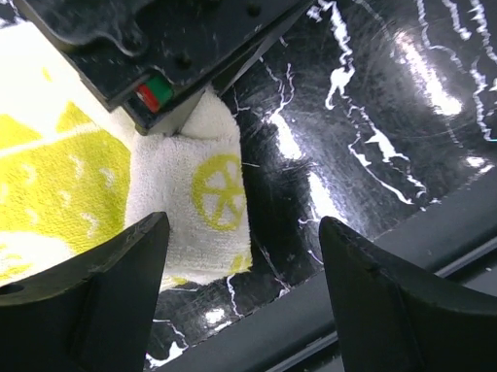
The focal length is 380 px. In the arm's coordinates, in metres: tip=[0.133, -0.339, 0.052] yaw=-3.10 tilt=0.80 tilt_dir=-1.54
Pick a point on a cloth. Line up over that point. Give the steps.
Cloth: pixel (45, 173)
Spot straight below the gripper: (243, 219)
Gap right in the picture ≈ -0.091 m
Gap up in the picture ≈ 0.019 m
Picture right, in the arm's axes = (cos(yaw), sin(yaw)) = (cos(-3.10), sin(-3.10)) = (-0.999, -0.042)
Picture up, in the arm's axes = (-sin(yaw), cos(yaw)) = (0.042, -0.999)
Move = gap right · picture right + gap up · picture up = -0.091 · (-0.999, -0.042) + 0.019 · (0.042, -0.999) = (0.092, -0.015) m
New position = tip + move = (0.133, -0.339) + (0.092, -0.015) = (0.225, -0.354) m
Length of the move = √(0.092² + (-0.015)²) = 0.093 m
Lined up before moving (within 0.02 m)? 0.093 ≥ 0.02, so no
